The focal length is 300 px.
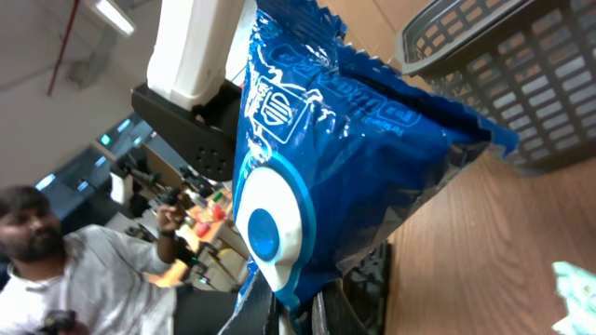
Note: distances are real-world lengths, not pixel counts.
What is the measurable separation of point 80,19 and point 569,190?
509.0cm

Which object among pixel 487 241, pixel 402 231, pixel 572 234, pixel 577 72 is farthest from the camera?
pixel 402 231

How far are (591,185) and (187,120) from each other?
0.538 meters

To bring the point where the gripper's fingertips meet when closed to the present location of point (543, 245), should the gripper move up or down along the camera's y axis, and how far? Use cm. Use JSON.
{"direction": "down", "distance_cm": 7.3}

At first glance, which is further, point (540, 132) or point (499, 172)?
point (499, 172)

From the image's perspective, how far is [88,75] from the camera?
4.068 meters

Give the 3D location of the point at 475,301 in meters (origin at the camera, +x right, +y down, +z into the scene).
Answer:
(0.250, 0.189, 0.415)

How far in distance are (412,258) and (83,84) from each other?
188.84 inches

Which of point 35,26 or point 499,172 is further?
point 35,26

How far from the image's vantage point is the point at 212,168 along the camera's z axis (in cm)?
31.4

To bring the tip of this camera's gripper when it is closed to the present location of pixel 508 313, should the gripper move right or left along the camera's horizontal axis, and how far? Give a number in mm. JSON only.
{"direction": "right", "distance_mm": 270}

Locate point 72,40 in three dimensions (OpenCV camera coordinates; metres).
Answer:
(-2.879, -1.622, 3.857)

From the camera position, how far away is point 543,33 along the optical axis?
345 mm

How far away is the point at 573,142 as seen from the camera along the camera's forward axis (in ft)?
1.389

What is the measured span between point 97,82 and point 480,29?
490.5 cm

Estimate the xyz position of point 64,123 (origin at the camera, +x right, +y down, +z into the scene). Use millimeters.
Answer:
(-3000, -557, 3891)

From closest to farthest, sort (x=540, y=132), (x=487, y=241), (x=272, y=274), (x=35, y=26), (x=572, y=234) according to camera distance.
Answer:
(x=272, y=274) < (x=572, y=234) < (x=540, y=132) < (x=487, y=241) < (x=35, y=26)

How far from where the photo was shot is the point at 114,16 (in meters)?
3.795

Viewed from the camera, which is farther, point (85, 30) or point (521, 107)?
point (85, 30)

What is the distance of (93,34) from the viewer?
4.034m

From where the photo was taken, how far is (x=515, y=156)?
1.489 feet

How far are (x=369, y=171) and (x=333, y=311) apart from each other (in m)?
0.032

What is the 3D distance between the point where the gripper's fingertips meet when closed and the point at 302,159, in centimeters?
4.2

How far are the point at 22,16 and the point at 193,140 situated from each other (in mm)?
4503

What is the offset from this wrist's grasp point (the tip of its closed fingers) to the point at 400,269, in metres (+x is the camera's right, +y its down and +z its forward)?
(0.193, 0.154, 0.455)

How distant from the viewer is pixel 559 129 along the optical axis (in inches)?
16.26

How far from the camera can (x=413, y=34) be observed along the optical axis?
0.635 meters
